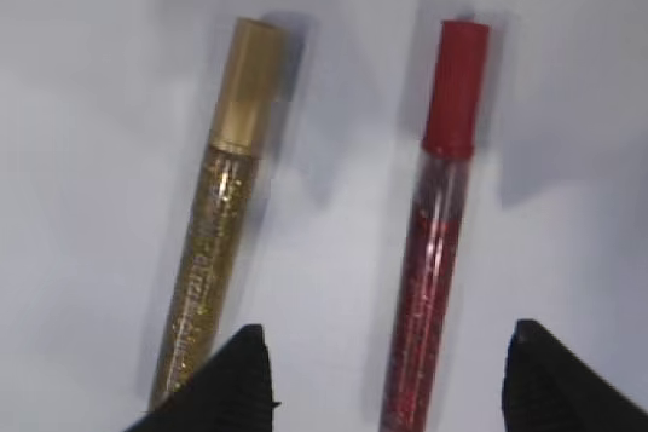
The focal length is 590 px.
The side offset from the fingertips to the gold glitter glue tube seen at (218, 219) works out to 44 mm to the left.
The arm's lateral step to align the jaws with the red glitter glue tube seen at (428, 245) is 13 mm to the right.
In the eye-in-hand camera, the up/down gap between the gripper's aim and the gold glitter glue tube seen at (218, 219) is 6 mm up.
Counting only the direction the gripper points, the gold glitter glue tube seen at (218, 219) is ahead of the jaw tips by 46 mm.
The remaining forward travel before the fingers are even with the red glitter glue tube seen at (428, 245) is 41 mm.
